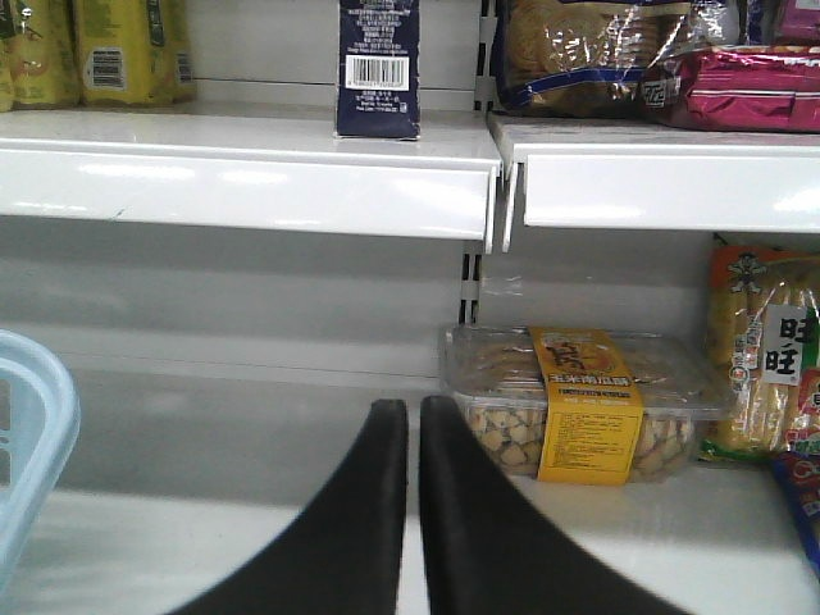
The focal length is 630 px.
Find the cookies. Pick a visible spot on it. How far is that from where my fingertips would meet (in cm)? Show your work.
Where the fingertips would meet: pixel (409, 442), depth ≈ 12.0 cm
Cookies: pixel (577, 54), depth ≈ 46.5 cm
Ahead = object depth − fingertip depth = 46.5 − 12.0 = 34.5 cm
Right of the fingertips ≈ 12.2 cm
Down from the fingertips ≈ -19.8 cm
Total distance = √(ahead² + right² + down²) = √(34.5² + 12.2² + (-19.8)²) = 41.6 cm
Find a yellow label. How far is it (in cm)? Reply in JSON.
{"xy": [577, 402], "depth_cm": 49.3}
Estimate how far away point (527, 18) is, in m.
0.476
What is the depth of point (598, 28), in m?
0.461
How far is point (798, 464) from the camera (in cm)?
53.5
